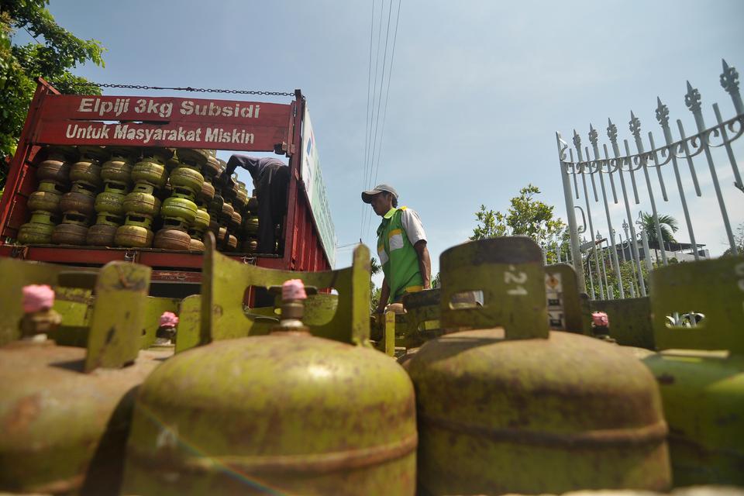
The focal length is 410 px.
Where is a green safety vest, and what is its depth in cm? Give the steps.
Location: (397, 256)
Opposite edges: (388, 211), (405, 292)
Apparent size = √((405 − 388)² + (292 − 211)²) = 83 px
Physical size ≈ 53.4 cm
Depth = focal length × physical size ÷ apparent size = 410 × 53.4 ÷ 83 = 263.8 cm
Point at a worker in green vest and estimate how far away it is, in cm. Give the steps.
Location: (399, 246)
Opposite edges: (387, 184), (407, 291)
Apparent size = √((407 − 387)² + (291 − 184)²) = 109 px
Physical size ≈ 70.6 cm
Depth = focal length × physical size ÷ apparent size = 410 × 70.6 ÷ 109 = 265.6 cm
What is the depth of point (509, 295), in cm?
151.7
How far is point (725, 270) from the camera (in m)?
1.45
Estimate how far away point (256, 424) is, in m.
1.21
